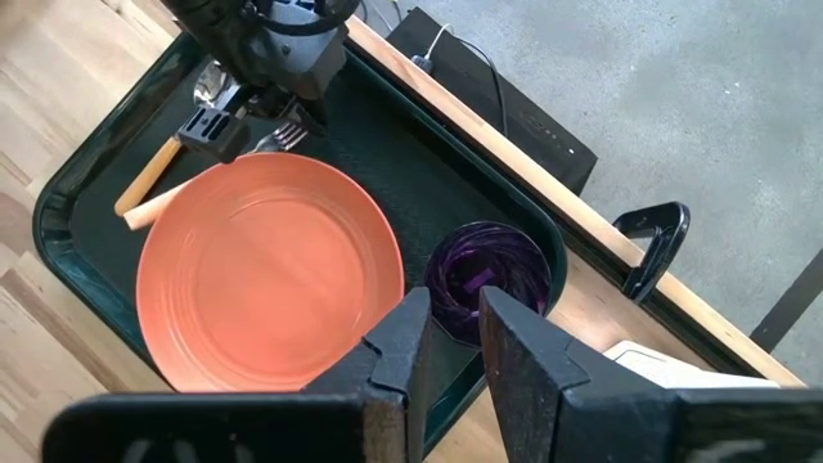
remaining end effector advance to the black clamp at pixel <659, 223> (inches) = 10.9
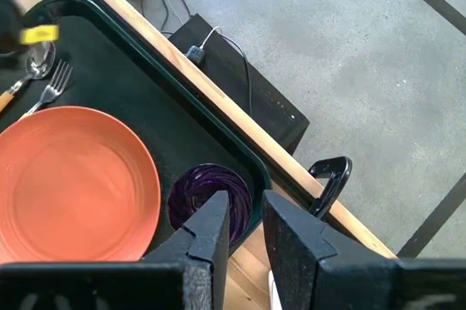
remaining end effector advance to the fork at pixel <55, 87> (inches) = 12.9
